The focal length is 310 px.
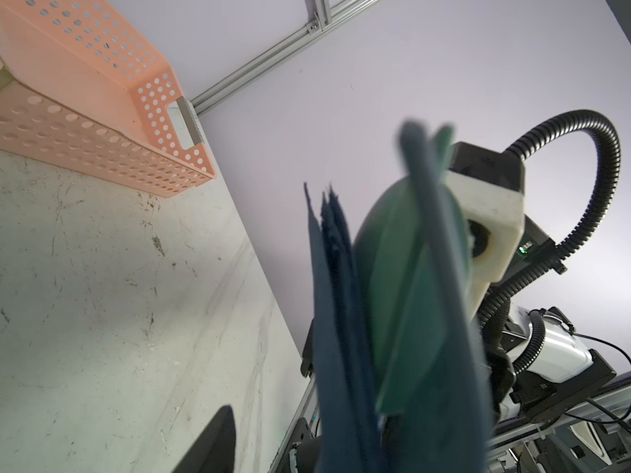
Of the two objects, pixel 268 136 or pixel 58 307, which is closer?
pixel 58 307

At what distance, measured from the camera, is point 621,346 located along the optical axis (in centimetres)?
67.9

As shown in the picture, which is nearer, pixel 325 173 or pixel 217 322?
pixel 217 322

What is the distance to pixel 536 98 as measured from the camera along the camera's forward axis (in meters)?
0.719

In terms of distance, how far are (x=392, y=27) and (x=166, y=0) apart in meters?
0.506

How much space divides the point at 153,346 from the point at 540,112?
86.8 cm

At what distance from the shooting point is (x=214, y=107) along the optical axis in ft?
2.840

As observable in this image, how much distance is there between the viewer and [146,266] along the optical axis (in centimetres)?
38.0

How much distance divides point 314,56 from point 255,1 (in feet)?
0.640

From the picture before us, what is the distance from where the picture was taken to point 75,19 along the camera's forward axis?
39.7 cm

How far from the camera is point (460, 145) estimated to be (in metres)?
0.124

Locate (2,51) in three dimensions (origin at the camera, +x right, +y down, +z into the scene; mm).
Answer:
(-213, -117, 217)

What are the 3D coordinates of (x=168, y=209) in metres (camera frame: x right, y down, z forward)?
(-0.226, -0.039, 0.485)

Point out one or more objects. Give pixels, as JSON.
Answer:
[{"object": "napkin", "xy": [342, 357]}]

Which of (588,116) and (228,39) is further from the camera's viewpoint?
(228,39)

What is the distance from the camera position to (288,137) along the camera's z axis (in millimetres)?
828

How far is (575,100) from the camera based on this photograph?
0.704 meters

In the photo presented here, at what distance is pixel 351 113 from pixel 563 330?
2.041 feet
